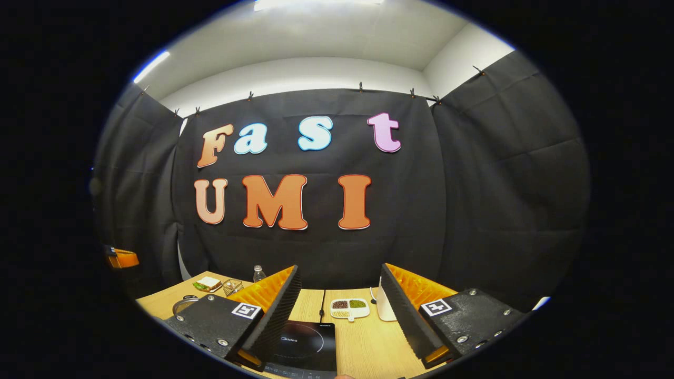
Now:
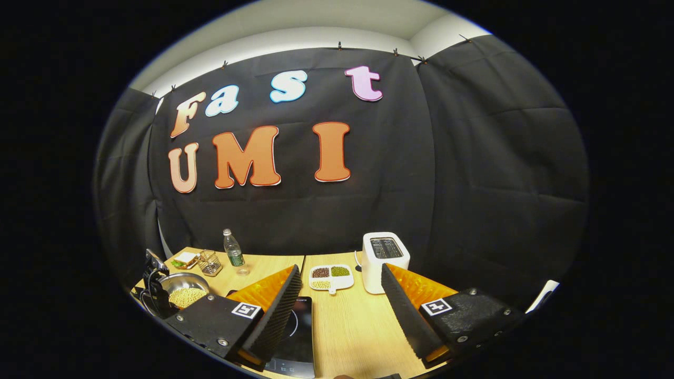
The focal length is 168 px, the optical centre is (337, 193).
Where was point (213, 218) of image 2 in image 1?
[238, 251]
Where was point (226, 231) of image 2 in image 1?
[257, 267]
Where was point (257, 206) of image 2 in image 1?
[283, 245]
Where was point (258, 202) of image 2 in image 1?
[285, 243]
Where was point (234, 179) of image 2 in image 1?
[263, 220]
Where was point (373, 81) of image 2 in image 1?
[392, 130]
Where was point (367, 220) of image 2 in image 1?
[383, 261]
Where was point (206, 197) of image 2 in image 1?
[232, 231]
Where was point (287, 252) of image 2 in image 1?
[309, 286]
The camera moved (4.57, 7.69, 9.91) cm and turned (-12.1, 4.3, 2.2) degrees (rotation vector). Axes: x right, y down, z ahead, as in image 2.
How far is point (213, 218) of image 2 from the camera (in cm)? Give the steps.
In image 1: (238, 251)
Lens distortion: too large to triangulate
Depth ≈ 68.9 cm
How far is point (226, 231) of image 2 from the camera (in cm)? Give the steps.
In image 1: (257, 267)
Lens distortion: too large to triangulate
Depth ≈ 49.2 cm
